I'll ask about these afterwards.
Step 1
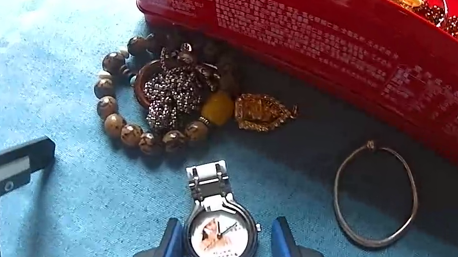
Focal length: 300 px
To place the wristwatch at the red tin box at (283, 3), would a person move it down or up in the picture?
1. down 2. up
2
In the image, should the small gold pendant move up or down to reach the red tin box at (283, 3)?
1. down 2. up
2
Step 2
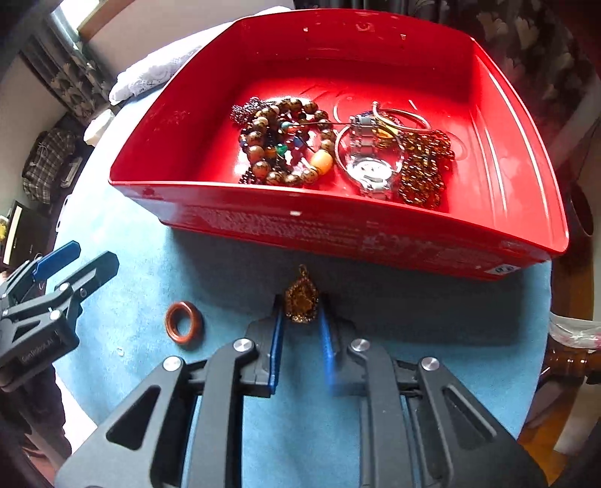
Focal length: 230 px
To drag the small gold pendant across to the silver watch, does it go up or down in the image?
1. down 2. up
2
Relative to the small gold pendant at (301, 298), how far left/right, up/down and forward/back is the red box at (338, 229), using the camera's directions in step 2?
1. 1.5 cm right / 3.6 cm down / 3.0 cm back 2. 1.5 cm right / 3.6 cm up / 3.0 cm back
2
